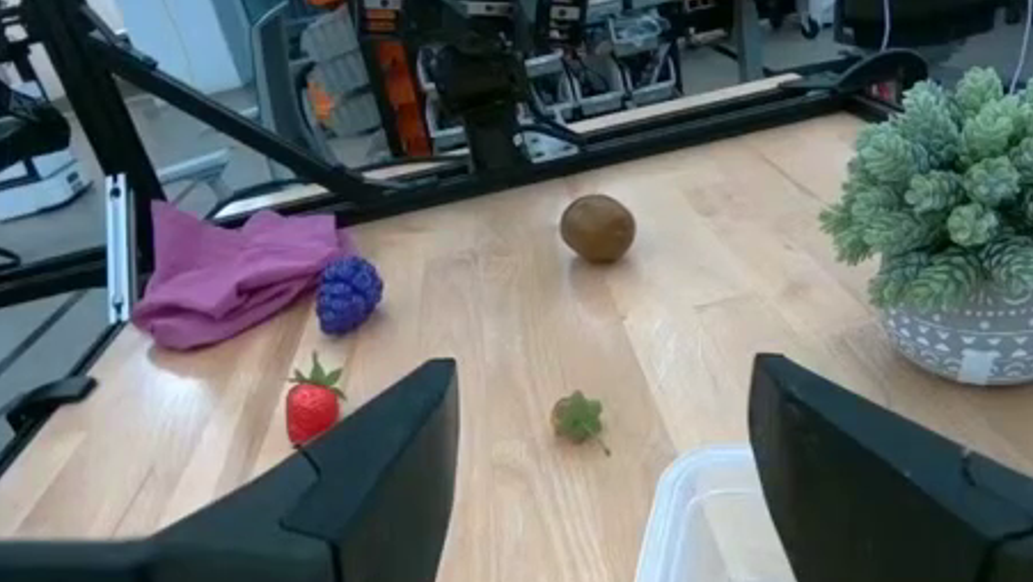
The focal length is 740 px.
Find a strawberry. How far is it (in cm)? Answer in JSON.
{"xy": [314, 395], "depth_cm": 44.3}
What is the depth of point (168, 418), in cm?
50.5
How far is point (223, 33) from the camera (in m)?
4.960
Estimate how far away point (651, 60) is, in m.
2.372
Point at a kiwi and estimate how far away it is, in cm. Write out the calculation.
Location: (596, 225)
Edge pixels: (573, 203), (623, 253)
Apparent span = √((623 − 573)² + (253 − 203)²) = 71 px
Actual span ≈ 5.3 cm
Depth = focal length × actual span ÷ apparent span = 740 × 5.3 ÷ 71 = 55.2 cm
